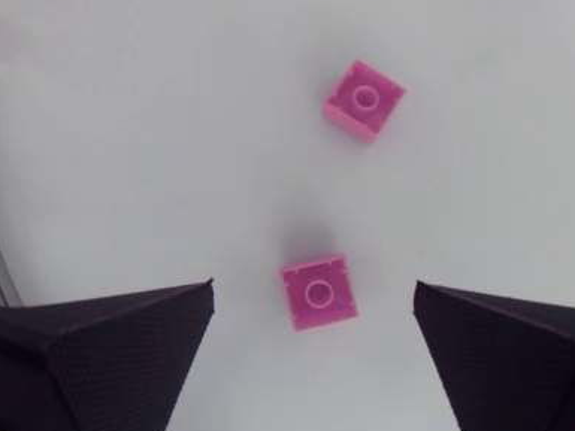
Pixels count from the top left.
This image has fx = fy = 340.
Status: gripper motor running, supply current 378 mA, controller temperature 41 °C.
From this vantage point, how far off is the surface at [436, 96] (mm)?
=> 180
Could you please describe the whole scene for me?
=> Two square pink toy bricks rest on a plain whitish surface, each with its hollow underside and a round tube in the middle showing. One is near the upper part of the view, and the other is lower down, between two dark, textured gripper fingers. The rest of the surface is mostly empty.
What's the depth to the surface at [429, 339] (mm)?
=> 93
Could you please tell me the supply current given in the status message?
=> The supply current is 378 mA.
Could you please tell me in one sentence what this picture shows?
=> Two pink toy bricks lie on a pale surface, with the dark fingers of a gripper visible at the lower left and lower right.
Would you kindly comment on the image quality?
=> The image is slightly soft and hazy, but the main objects are still easy to make out.
